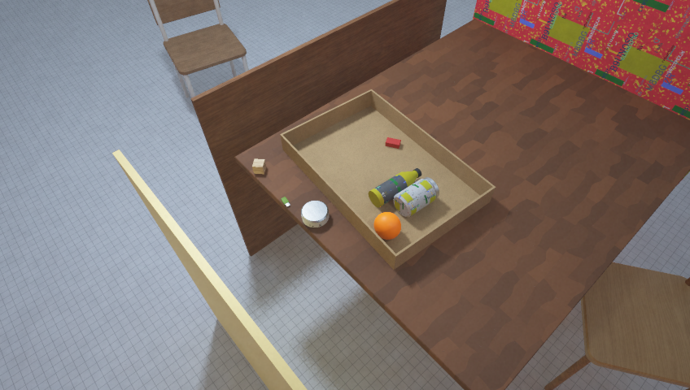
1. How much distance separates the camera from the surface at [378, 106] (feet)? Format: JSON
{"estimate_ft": 5.3}
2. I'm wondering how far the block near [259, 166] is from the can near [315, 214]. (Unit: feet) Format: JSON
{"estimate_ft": 0.9}
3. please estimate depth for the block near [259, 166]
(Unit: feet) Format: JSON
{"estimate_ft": 4.7}
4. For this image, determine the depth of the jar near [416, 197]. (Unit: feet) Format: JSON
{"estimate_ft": 4.2}
